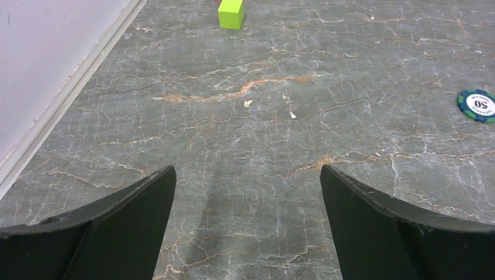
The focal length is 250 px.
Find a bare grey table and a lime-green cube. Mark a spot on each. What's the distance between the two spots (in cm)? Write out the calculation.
Bare grey table: pixel (262, 117), depth ≈ 25.0 cm
Lime-green cube: pixel (231, 13), depth ≈ 29.7 cm
Offset across the image ≈ 13.3 cm
Depth offset = 29.7 - 25.0 = 4.7 cm
Distance = √(offset across the image² + depth offset²) = √(13.3² + 4.7²) = 14.1 cm
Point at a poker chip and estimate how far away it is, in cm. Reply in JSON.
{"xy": [478, 105], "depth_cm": 24.6}
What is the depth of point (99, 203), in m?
0.090
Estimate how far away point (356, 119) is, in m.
0.246
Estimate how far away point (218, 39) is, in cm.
30.7
